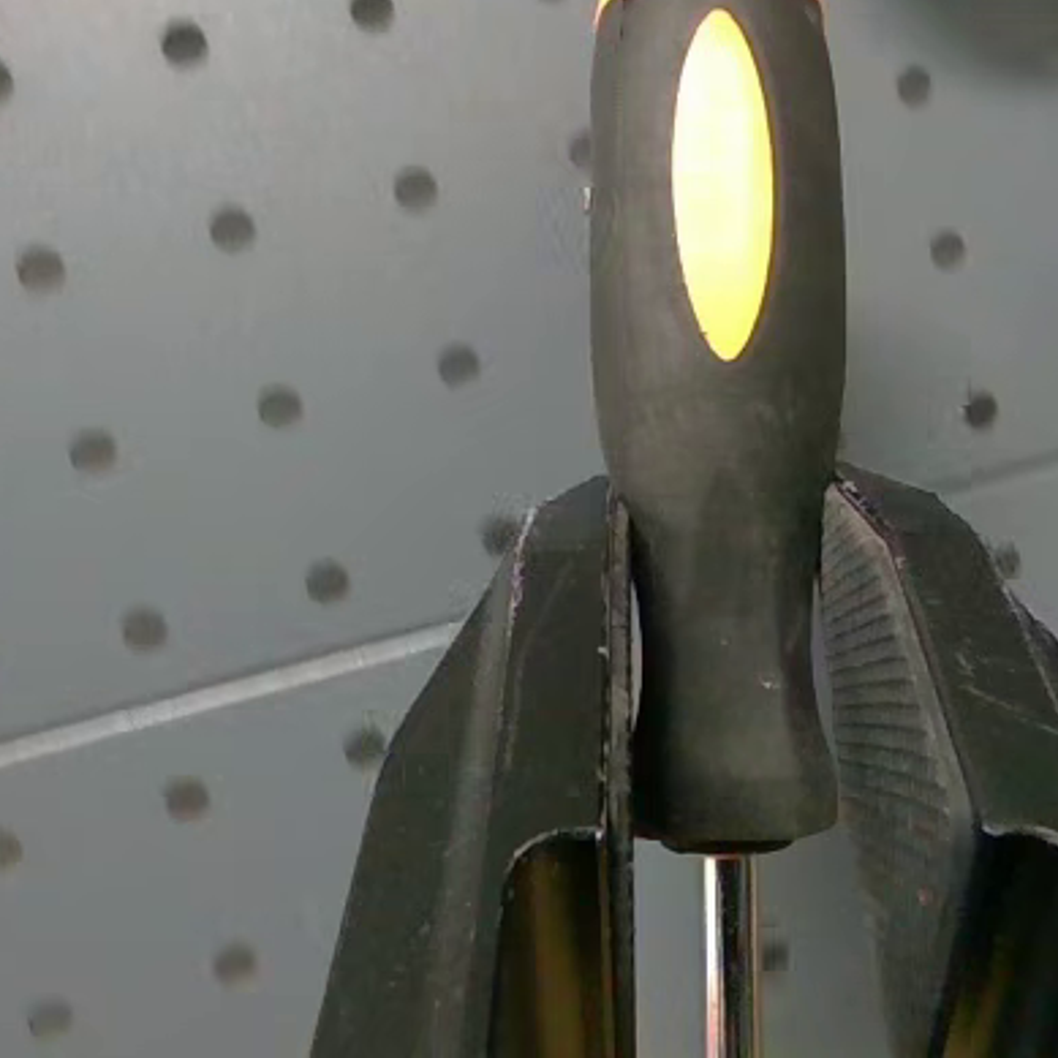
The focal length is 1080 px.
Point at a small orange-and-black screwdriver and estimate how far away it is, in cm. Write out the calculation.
Location: (711, 270)
Edge pixels: (613, 481), (825, 481)
Apparent size = 825 - 613 = 212 px
Actual size: about 1.9 cm
Depth = focal length * actual size / apparent size = 1080 * 1.9 / 212 = 9.7 cm
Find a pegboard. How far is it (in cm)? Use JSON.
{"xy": [161, 433], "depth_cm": 16.7}
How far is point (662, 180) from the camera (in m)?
0.10
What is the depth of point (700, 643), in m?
0.09
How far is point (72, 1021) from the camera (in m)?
0.17
